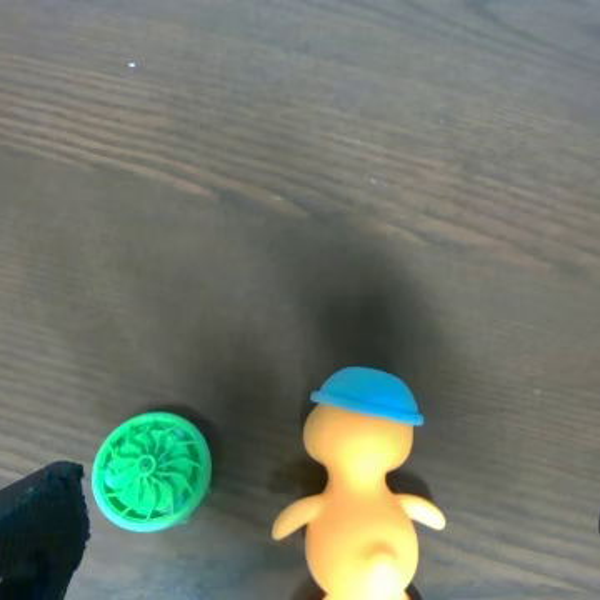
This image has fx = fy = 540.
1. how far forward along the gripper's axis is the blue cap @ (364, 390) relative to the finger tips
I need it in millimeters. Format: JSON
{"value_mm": 133}
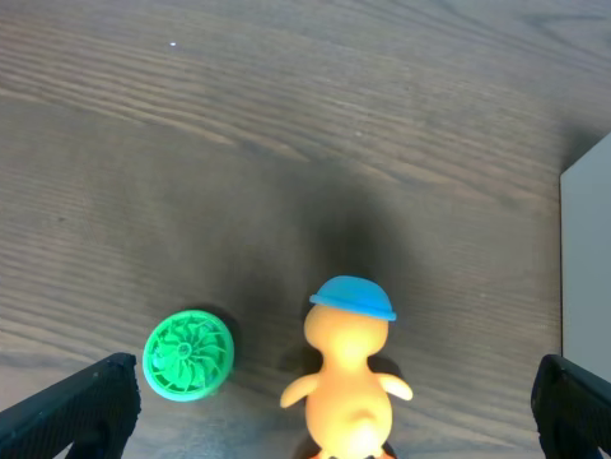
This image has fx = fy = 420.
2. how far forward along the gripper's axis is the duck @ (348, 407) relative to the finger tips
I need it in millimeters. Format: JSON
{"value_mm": 86}
